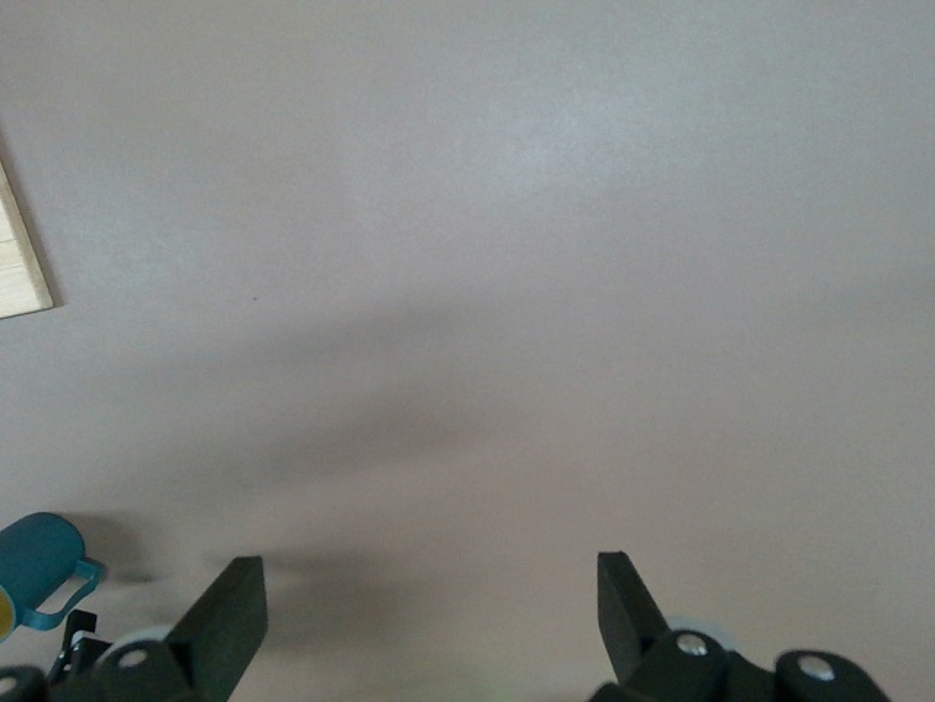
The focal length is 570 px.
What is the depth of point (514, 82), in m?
0.478
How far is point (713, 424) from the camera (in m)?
0.549
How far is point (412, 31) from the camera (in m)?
0.468
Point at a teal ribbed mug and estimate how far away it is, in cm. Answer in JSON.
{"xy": [40, 547], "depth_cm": 51.7}
